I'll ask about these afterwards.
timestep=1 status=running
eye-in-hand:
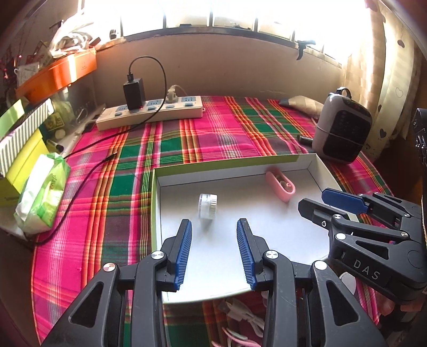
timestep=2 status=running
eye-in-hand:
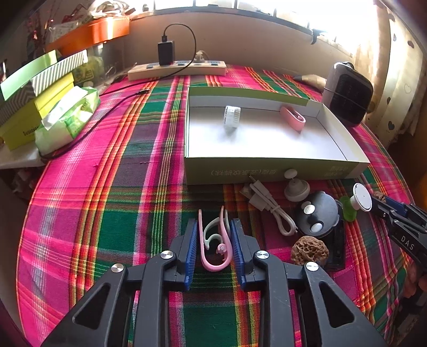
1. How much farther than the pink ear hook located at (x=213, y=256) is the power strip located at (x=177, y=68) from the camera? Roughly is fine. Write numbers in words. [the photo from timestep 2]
Twenty-one centimetres.
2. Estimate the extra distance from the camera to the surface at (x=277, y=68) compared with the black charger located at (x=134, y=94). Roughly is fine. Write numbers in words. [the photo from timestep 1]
Fourteen centimetres.
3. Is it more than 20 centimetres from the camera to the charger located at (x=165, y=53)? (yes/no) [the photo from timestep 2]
Yes.
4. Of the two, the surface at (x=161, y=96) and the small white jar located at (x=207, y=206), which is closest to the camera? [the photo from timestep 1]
The small white jar located at (x=207, y=206).
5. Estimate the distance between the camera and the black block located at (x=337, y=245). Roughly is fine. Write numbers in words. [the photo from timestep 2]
Ten centimetres.
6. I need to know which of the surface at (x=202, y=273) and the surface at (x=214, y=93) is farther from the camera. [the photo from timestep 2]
The surface at (x=214, y=93).
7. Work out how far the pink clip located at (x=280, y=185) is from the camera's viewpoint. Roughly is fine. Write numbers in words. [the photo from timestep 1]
Twenty centimetres.
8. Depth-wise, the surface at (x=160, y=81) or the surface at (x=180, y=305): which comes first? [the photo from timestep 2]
The surface at (x=180, y=305).
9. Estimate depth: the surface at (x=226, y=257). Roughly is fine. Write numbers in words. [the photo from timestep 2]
Eleven centimetres.
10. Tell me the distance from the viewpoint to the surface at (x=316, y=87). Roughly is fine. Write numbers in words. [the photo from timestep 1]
Forty-seven centimetres.
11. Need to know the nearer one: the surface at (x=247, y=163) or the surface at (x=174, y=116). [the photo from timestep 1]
The surface at (x=247, y=163).
